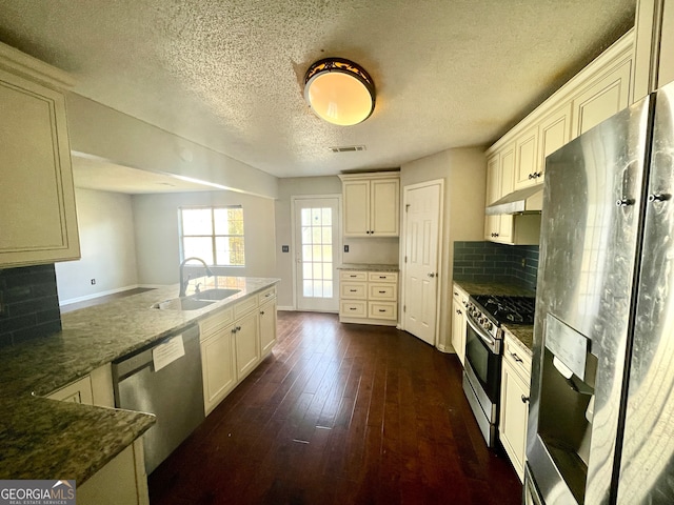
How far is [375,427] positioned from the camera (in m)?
1.95

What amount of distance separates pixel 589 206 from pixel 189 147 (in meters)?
2.95

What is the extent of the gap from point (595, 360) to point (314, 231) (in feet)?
13.6

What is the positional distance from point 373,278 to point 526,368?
104 inches

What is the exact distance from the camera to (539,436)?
3.39ft

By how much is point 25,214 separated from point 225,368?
1.63 metres

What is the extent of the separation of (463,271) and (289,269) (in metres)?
2.95

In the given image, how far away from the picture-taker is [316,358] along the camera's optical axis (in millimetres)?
3008

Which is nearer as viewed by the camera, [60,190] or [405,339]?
[60,190]

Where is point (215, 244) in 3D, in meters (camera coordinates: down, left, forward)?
(-0.18, 2.70, 5.79)

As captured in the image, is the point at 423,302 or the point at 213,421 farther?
the point at 423,302

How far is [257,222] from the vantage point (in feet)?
16.5

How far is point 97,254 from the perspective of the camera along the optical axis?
566 cm

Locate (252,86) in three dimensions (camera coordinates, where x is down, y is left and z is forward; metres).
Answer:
(-1.01, 0.52, 1.59)

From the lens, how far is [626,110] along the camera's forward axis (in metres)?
0.65

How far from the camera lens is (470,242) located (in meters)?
3.01

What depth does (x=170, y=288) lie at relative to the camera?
8.86 ft

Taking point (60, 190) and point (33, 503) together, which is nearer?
point (33, 503)

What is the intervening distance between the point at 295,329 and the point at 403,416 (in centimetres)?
217

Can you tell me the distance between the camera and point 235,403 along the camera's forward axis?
223 centimetres

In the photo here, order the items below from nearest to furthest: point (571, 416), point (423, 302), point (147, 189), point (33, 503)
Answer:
1. point (33, 503)
2. point (571, 416)
3. point (423, 302)
4. point (147, 189)

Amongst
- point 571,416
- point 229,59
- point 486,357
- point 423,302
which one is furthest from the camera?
point 423,302

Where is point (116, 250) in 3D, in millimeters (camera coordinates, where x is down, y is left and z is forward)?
(-36, 5095, 6012)
